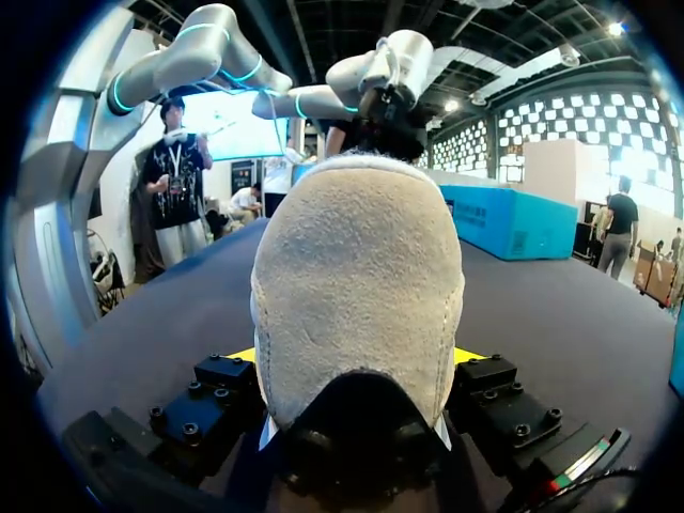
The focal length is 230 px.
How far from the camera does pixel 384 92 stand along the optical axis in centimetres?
26.5

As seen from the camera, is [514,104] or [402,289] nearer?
[402,289]

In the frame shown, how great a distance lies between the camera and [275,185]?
2.758m

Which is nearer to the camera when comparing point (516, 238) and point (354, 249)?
point (354, 249)

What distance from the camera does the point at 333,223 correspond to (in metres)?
0.057

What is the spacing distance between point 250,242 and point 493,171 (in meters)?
7.124

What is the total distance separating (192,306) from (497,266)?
1.526 ft

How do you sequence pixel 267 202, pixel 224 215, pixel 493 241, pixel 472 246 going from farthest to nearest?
pixel 224 215, pixel 267 202, pixel 472 246, pixel 493 241

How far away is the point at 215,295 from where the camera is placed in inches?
9.19

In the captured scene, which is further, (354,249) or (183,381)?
(183,381)

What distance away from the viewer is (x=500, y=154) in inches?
204.95

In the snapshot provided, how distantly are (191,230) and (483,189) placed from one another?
159.6 cm

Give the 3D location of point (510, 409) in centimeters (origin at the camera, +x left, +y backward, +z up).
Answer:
(-4.6, -4.5, -4.4)

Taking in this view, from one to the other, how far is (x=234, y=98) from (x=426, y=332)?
2.160m

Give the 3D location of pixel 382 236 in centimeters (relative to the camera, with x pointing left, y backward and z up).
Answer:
(-0.6, -5.7, 0.7)

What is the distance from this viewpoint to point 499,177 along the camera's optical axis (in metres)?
5.417

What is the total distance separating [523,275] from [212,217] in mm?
3770

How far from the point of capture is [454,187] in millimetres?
557

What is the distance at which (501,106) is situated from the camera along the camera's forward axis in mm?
4547

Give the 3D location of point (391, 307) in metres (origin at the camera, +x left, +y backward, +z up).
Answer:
(-0.009, -0.055, -0.011)

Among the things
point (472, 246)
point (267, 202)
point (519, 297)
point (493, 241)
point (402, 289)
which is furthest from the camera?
point (267, 202)

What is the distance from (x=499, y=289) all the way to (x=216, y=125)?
83.00 inches

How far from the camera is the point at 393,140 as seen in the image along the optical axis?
288mm
